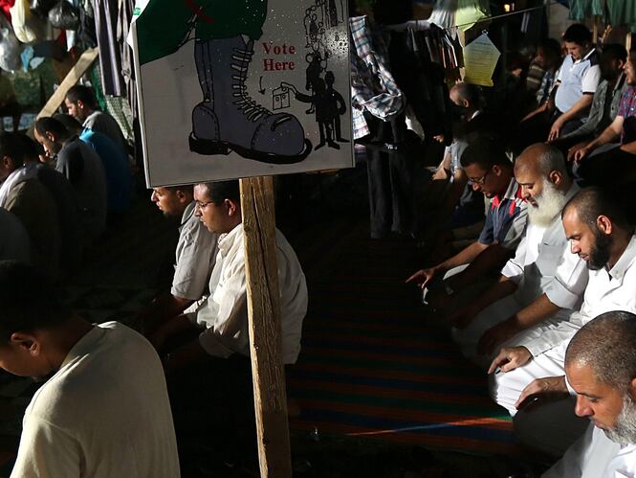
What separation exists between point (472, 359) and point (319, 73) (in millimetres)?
2183

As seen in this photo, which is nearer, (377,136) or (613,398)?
(613,398)

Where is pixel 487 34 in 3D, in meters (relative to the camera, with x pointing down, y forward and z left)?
(-1.26, 4.26, -1.04)

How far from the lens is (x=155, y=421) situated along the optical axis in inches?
74.1

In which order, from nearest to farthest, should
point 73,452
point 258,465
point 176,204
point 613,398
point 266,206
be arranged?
point 73,452 < point 613,398 < point 266,206 < point 258,465 < point 176,204

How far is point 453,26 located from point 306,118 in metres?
2.22

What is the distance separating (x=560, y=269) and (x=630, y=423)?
1555mm

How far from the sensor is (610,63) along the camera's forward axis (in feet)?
21.1

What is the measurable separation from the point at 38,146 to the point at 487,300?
188 inches

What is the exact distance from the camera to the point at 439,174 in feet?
20.4

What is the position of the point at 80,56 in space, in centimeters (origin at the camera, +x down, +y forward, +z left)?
(-209, 785, 273)

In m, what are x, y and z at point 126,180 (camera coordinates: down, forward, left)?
(-0.59, 6.96, 1.95)

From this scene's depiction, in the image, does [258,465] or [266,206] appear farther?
[258,465]

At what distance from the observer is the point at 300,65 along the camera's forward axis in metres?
2.25

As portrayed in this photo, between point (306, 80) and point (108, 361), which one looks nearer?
point (108, 361)

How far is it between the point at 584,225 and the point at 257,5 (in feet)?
5.43

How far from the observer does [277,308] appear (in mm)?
2551

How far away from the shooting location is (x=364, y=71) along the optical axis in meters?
3.79

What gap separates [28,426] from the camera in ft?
5.51

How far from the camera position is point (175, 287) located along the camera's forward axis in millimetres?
3616

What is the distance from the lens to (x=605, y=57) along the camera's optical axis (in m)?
6.47

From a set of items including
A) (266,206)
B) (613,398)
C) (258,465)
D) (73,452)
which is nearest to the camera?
(73,452)

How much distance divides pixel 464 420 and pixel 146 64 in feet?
7.56
